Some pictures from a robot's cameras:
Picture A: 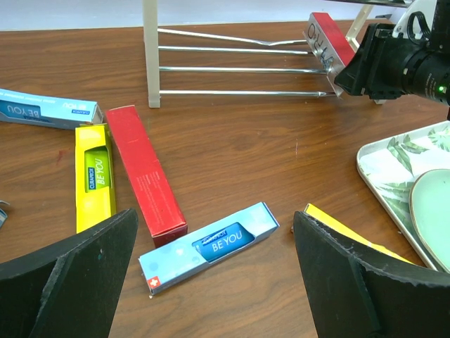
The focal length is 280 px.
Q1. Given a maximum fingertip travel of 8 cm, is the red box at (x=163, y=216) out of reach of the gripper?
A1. yes

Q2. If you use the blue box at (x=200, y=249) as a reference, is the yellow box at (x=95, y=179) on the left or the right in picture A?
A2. left

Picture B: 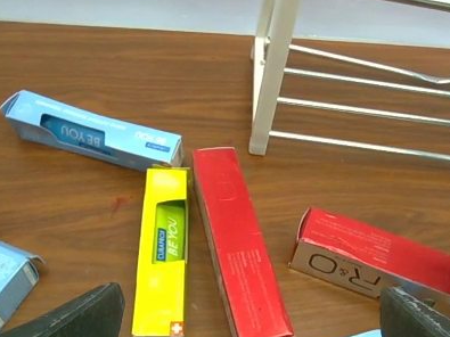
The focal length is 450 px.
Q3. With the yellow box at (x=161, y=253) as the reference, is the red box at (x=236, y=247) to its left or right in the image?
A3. right

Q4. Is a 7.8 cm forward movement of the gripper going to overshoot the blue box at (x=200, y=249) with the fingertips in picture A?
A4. yes

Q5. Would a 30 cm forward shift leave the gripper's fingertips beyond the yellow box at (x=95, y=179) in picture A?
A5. yes

